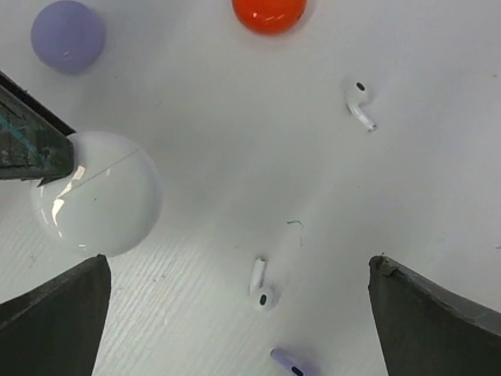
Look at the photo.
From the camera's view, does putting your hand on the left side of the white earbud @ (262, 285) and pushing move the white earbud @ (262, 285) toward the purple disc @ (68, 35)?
No
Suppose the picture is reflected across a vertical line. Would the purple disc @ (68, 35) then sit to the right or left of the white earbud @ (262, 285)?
Right
